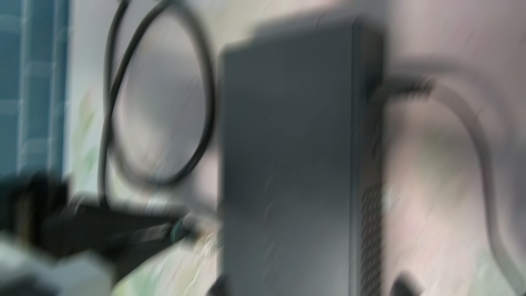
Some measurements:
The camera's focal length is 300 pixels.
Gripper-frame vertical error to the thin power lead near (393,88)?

Offset is 40 millimetres up.

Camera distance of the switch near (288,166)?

157 millimetres from the camera.

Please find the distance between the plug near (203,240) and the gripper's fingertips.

The fingertips are 150 millimetres from the plug near (203,240).

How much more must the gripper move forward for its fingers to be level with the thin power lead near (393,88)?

62 millimetres along the approach axis.

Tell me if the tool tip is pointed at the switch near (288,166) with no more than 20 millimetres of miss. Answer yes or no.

Yes

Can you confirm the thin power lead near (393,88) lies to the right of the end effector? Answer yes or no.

Yes

